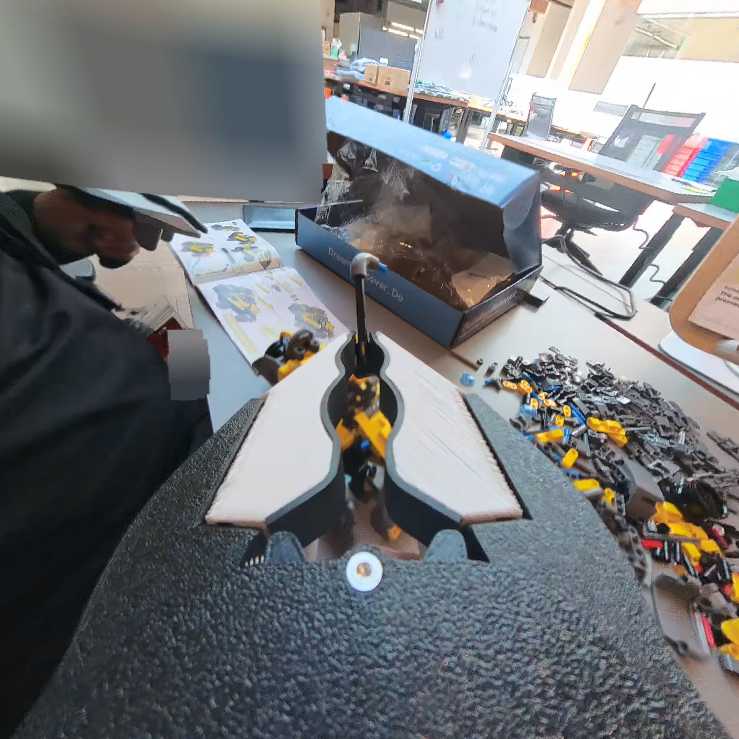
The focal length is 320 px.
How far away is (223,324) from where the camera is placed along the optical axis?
0.353 m

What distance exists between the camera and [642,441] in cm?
32.0

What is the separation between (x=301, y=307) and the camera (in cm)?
40.1

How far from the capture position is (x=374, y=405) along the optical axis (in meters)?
0.234

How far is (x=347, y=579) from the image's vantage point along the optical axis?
0.051 m

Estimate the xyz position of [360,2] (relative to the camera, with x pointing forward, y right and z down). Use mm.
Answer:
(4850, -148, -5634)

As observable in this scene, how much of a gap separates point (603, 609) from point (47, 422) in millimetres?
268

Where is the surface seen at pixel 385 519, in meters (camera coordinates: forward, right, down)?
(0.226, 0.011, 0.106)

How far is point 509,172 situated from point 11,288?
0.397 metres

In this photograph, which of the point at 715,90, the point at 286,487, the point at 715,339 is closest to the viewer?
the point at 286,487

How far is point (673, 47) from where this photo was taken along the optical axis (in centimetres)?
469.9

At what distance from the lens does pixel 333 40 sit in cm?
465.9

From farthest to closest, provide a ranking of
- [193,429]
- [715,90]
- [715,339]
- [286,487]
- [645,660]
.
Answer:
[715,90], [715,339], [193,429], [286,487], [645,660]

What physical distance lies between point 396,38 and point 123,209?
6119 millimetres

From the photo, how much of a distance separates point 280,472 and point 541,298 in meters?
0.541

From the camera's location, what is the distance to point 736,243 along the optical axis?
364 millimetres

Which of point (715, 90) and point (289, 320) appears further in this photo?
point (715, 90)

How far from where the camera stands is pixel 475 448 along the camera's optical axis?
0.080 metres

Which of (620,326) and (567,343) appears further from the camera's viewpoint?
(620,326)

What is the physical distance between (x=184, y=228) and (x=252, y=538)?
399 millimetres

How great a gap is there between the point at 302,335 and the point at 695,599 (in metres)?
0.337

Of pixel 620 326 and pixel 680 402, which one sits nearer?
pixel 680 402

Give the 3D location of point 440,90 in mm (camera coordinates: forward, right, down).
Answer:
(2797, 626, -2467)
